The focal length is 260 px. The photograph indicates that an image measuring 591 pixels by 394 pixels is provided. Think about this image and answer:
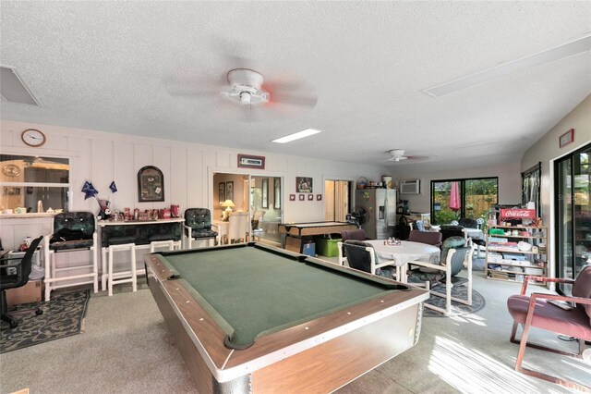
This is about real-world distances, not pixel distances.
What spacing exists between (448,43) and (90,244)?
5107 millimetres

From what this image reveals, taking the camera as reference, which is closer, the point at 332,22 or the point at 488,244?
the point at 332,22

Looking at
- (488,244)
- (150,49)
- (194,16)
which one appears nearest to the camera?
(194,16)

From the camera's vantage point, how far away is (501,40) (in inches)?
72.7

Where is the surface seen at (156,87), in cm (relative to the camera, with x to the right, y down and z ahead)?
(-144, -113, 269)

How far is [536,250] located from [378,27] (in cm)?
499

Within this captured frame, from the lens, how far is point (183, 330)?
141 centimetres

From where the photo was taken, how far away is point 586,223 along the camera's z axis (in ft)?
10.8

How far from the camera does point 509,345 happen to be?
8.56ft

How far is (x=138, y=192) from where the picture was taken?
4.96m

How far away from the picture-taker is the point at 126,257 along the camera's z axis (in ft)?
15.8

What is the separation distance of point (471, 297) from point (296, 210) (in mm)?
4485

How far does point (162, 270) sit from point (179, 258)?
2.33ft

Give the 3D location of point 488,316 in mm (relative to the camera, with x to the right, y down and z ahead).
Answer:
(2420, 1496, 3248)

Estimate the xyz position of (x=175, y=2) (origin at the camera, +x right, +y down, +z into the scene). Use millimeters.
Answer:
(-696, -1131, 1511)

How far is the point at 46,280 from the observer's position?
12.0 ft

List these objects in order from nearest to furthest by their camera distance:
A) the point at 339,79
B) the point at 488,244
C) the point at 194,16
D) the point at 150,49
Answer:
the point at 194,16 → the point at 150,49 → the point at 339,79 → the point at 488,244

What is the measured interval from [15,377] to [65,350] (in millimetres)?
388

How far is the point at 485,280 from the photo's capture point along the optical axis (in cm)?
472

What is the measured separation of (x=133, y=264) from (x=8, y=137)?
8.77ft

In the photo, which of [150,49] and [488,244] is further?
[488,244]

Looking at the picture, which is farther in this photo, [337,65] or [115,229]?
[115,229]

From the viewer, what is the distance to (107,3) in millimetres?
1521
